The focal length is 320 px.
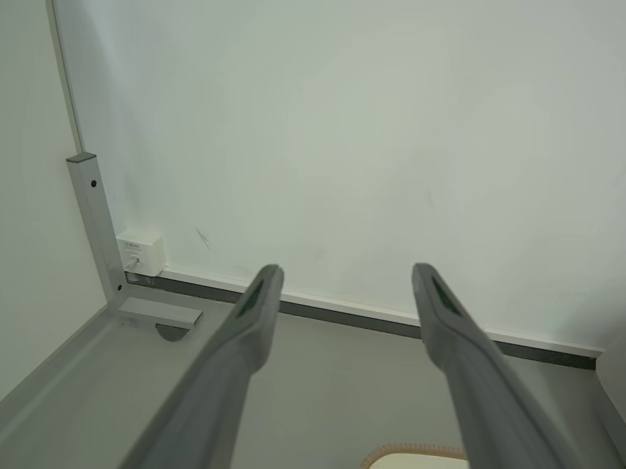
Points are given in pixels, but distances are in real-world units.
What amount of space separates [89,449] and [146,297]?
13.82 inches

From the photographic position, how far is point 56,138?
19.90 inches

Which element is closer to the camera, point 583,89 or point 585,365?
point 583,89

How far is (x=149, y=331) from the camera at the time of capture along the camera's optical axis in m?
0.720

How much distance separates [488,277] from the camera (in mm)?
659

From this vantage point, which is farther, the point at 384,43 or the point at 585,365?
the point at 585,365

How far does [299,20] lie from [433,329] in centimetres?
57.9

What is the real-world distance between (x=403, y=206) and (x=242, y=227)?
1.141 feet

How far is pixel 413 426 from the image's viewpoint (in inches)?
22.25

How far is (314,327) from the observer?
0.770m

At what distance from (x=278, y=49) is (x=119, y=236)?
534 millimetres

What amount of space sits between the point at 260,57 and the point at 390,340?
2.153 feet

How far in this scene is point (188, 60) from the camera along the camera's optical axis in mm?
582

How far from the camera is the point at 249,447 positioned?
0.518m

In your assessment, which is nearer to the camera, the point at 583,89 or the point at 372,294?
the point at 583,89

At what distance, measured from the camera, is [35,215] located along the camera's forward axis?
0.493 m

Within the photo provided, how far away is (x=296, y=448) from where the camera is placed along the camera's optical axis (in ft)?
1.711

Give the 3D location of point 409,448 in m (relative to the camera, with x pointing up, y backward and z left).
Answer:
(-0.278, -0.385, -0.125)

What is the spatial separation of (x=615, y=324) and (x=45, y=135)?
1156 mm

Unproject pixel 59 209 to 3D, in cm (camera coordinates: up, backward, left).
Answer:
(4.0, -53.0, 40.4)

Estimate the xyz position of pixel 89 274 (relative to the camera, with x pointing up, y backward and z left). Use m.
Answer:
(-0.075, -0.610, 0.414)
